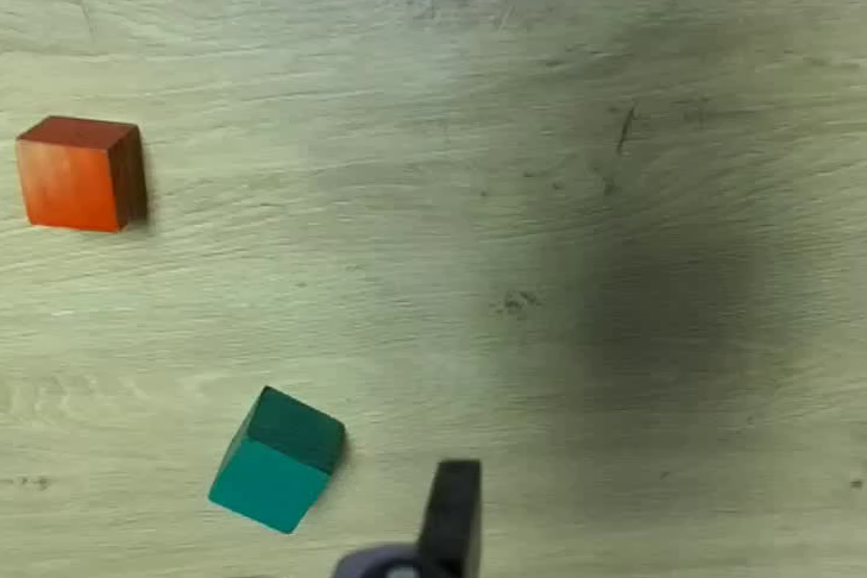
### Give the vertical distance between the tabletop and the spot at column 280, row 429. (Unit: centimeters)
2 centimetres

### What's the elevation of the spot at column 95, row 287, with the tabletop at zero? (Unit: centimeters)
0 centimetres

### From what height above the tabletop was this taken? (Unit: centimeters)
41 centimetres

